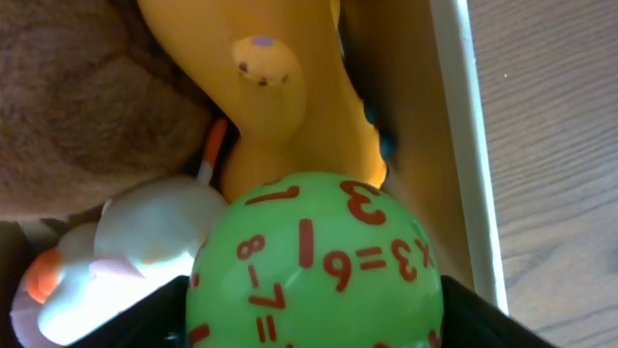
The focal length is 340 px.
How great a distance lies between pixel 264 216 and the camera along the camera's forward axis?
74 millimetres

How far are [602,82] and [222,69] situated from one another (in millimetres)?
220

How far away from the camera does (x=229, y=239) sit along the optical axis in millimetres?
75

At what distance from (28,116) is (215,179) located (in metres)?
0.057

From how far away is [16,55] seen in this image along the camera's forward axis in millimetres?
79

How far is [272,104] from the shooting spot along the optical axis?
0.101 metres

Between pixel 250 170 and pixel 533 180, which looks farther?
pixel 533 180

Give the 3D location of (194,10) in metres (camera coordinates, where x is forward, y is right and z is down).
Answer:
(0.089, -0.030, -0.043)

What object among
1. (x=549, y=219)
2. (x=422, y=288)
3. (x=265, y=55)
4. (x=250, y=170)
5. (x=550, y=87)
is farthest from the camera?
(x=549, y=219)

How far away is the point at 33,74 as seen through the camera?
82 millimetres

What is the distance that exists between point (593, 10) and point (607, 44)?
2.1cm

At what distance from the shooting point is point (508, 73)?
186 mm

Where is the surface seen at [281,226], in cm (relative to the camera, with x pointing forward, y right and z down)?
(7.1, -0.6, 1.1)

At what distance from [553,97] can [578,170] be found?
2.00 inches

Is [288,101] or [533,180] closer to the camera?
[288,101]

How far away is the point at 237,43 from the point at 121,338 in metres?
0.075

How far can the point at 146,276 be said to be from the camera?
11.4 cm

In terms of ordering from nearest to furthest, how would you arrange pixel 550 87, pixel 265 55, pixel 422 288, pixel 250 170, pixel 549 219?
pixel 422 288, pixel 265 55, pixel 250 170, pixel 550 87, pixel 549 219

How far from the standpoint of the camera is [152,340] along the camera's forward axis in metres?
0.074

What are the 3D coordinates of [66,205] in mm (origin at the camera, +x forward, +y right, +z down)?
(102, -74, 10)

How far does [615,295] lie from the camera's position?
0.234m

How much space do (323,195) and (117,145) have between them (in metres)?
0.066

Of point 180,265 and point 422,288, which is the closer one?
point 422,288
